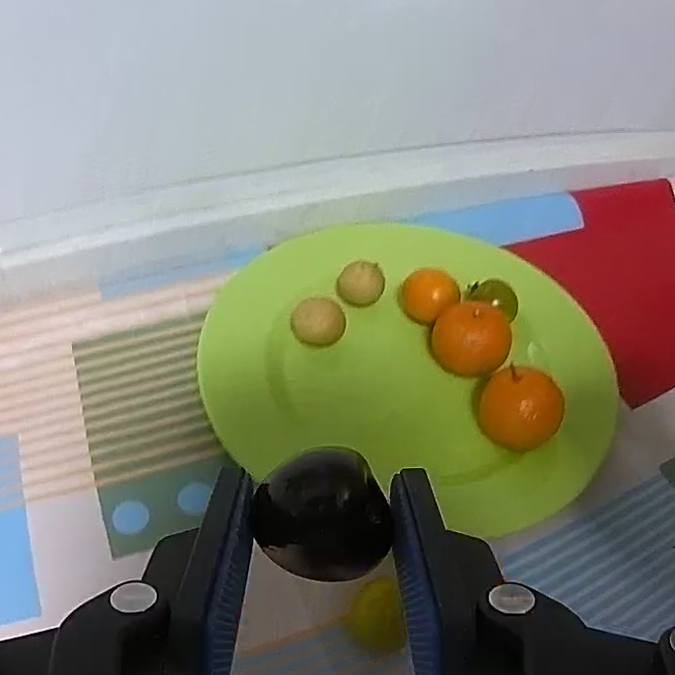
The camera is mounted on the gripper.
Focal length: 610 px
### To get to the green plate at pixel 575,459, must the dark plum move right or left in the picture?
right

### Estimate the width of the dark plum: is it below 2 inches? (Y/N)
Y

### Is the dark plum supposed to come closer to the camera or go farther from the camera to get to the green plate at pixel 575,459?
farther

